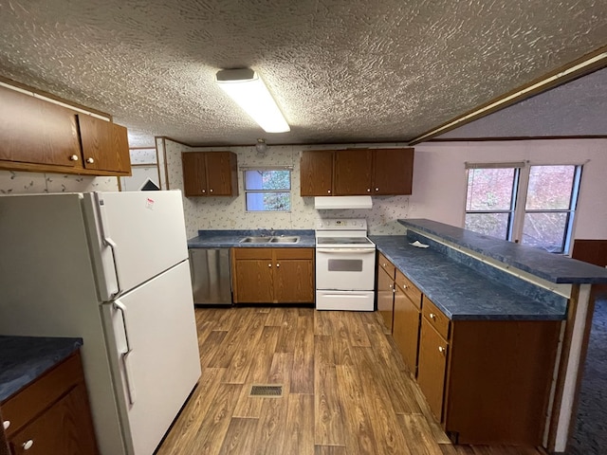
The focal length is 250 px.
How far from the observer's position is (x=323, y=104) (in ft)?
6.41

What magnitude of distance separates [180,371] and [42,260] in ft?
3.64

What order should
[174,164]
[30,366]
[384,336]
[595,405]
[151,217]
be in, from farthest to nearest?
[174,164], [384,336], [595,405], [151,217], [30,366]

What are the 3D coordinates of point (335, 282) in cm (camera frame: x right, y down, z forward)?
(41, 71, 322)

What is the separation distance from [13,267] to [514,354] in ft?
9.00

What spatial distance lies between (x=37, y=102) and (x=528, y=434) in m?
3.44

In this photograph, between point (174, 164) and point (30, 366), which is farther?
point (174, 164)

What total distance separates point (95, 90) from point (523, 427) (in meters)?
3.38

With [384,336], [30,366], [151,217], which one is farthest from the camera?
[384,336]

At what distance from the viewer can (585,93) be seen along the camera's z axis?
1.89 m

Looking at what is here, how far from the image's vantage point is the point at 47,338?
1291mm

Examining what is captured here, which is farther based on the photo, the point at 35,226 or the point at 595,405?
the point at 595,405

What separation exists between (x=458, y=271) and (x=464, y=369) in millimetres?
882

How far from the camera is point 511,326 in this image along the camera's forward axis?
143 centimetres

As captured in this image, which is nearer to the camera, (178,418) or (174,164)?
(178,418)

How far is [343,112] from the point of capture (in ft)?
7.08

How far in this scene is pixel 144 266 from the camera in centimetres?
146

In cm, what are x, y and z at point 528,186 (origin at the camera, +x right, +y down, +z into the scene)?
(322, -59, 359)

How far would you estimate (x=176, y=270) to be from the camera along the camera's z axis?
179 cm

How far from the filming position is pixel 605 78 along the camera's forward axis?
1.62m

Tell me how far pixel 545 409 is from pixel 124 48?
9.65ft

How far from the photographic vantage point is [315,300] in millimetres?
3359

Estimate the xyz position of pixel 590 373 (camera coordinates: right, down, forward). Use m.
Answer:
(2.42, 1.24, 2.12)
